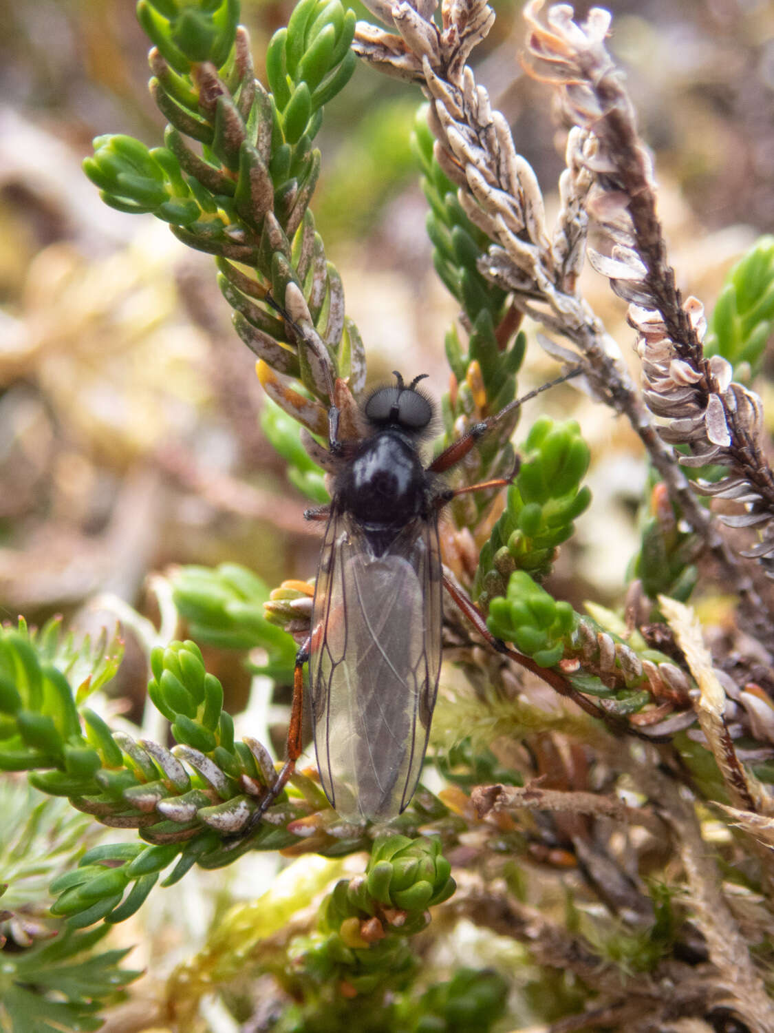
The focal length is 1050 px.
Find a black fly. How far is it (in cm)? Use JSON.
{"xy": [378, 602], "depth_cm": 3.2}
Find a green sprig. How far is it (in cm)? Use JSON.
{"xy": [536, 507], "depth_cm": 2.5}
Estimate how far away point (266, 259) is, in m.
0.03
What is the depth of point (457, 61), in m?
0.03
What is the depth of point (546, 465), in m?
0.03
